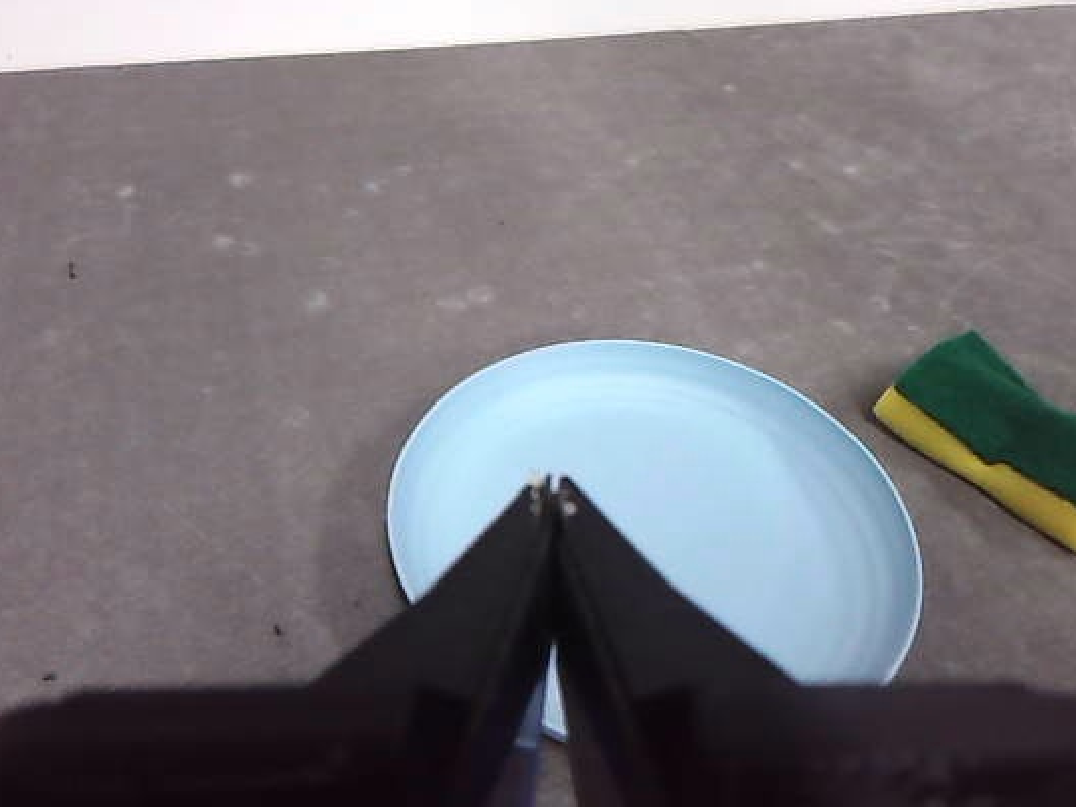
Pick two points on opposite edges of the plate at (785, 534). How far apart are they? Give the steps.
True span ≈ 20.7 cm
Edges: (405, 443), (917, 551)
Span in the image = √((917 − 405)² + (551 − 443)²) = 523 px
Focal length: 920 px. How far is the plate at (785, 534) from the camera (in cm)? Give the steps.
Depth = focal length × true span ÷ span in the image = 920 × 20.7 ÷ 523 = 36.4 cm
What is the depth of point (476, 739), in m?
0.075
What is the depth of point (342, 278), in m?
0.509
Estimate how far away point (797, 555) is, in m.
0.368
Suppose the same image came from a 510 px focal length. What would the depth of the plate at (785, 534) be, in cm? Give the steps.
Depth = focal length × true span ÷ span in the image = 510 × 20.7 ÷ 523 = 20.2 cm
